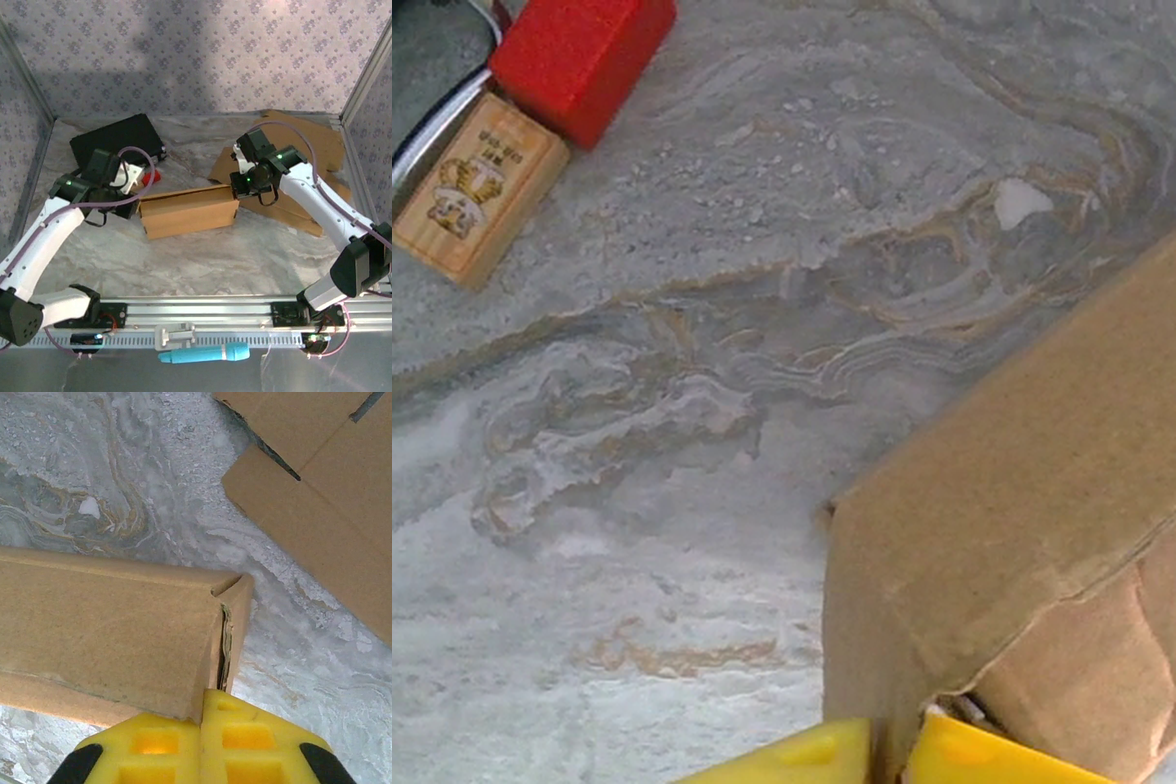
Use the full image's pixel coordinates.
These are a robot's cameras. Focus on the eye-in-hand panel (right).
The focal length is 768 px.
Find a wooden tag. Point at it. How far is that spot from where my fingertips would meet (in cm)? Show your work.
Where the fingertips would meet: at (882, 756), depth ≈ 9.3 cm
Wooden tag: at (476, 184), depth ≈ 25.1 cm
Forward = object depth − fingertip depth = 25.1 − 9.3 = 15.8 cm
Right of the fingertips ≈ -13.2 cm
Down from the fingertips ≈ -12.9 cm
Total distance = √(forward² + right² + down²) = √(15.8² + (-13.2)² + (-12.9)²) = 24.3 cm
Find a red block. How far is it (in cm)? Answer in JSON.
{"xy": [585, 55], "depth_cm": 24.0}
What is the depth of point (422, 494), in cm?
26.3
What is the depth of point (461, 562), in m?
0.263
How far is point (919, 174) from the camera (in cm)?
28.0
